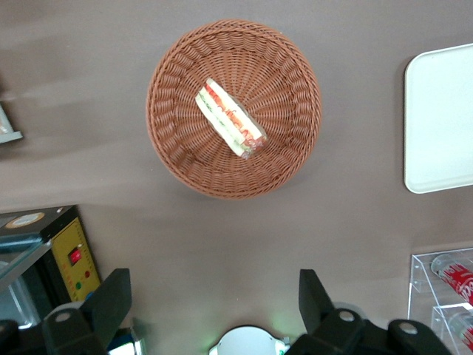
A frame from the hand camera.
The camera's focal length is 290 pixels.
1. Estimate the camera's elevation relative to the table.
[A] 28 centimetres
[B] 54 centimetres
B
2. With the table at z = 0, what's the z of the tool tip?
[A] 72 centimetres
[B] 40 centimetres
B
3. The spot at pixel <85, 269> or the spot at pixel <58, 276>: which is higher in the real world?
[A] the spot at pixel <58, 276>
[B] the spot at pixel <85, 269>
A
